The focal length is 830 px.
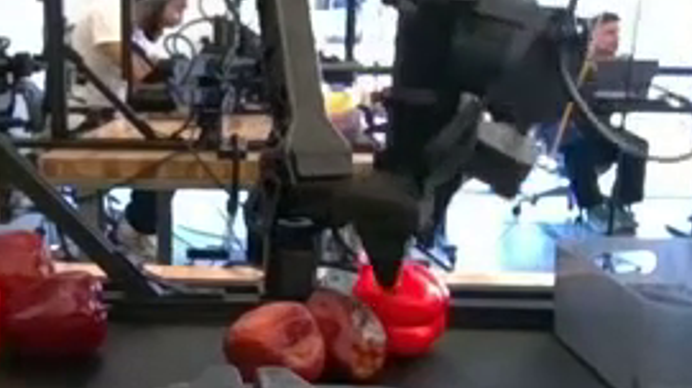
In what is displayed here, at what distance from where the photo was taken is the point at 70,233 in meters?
0.78

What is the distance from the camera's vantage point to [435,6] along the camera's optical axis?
0.57 meters

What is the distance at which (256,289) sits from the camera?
0.83 m

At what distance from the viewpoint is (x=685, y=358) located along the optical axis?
0.62 metres

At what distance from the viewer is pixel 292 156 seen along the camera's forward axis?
27.69 inches

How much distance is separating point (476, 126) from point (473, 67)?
0.164 feet

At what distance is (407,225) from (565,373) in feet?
0.64

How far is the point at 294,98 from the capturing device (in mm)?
721

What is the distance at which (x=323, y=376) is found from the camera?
634 millimetres

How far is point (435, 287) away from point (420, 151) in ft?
0.44

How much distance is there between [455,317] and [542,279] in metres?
0.12

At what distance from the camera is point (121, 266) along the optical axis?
2.581 feet

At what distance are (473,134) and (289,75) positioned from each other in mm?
192

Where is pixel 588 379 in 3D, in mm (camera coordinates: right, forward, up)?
(186, 687, -147)

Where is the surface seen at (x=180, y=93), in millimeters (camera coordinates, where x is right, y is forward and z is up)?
(-410, 2033, 246)

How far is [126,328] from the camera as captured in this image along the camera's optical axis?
741mm

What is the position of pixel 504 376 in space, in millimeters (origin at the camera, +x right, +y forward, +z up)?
(122, 679, -145)
